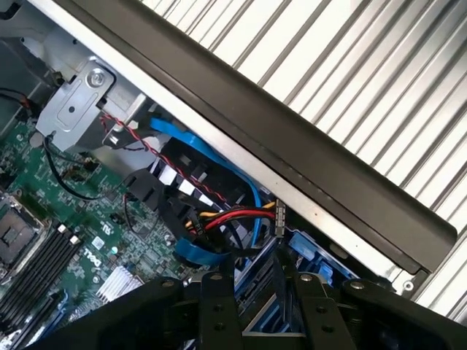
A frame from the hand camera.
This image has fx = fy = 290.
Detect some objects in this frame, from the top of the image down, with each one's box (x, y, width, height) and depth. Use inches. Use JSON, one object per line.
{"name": "silver metal bracket", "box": [36, 61, 79, 91], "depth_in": 10.6}
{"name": "blue flat cable", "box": [150, 118, 111, 128], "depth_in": 7.4}
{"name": "green motherboard", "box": [0, 123, 194, 199], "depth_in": 13.5}
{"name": "black cable", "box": [43, 136, 61, 65], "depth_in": 13.1}
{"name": "black memory slot", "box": [0, 233, 60, 88], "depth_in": 13.7}
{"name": "black memory slot", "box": [7, 242, 67, 85], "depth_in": 13.7}
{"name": "silver heat sink", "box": [96, 266, 47, 37], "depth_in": 12.9}
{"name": "black memory slot", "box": [9, 294, 52, 56], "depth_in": 13.4}

